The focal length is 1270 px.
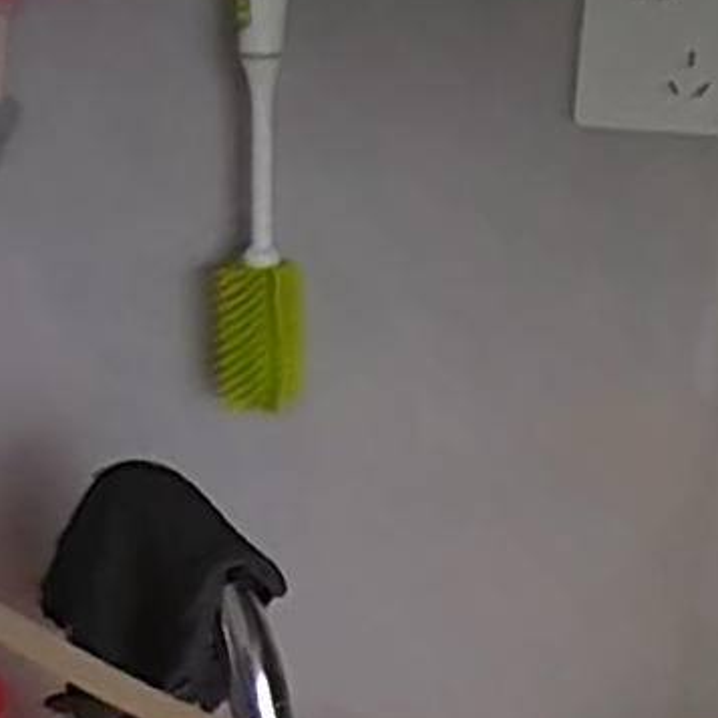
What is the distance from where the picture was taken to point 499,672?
0.720 meters

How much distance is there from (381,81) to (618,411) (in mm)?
222

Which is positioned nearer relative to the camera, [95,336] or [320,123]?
[320,123]

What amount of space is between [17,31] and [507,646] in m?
0.426

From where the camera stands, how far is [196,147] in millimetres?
698

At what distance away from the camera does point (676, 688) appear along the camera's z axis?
71.9 cm

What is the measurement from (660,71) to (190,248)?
28.2 cm

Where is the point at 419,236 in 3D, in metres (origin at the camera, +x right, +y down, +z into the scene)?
(0.033, -0.067, 0.695)

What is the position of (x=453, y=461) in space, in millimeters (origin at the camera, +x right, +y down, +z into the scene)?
(54, 58, 732)

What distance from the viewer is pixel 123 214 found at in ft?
2.301

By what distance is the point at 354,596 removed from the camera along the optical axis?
742 mm

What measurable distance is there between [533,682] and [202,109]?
1.198 feet

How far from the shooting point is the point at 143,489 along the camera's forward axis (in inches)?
22.03

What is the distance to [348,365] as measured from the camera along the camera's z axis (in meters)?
0.723

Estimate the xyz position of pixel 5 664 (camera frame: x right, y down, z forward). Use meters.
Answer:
(-0.218, 0.188, 0.791)

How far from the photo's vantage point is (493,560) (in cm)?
73.0

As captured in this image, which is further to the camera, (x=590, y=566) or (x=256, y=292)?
(x=590, y=566)

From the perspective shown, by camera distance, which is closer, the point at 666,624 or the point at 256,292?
the point at 256,292

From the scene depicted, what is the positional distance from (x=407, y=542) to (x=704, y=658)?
174 millimetres

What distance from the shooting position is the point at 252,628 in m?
0.511
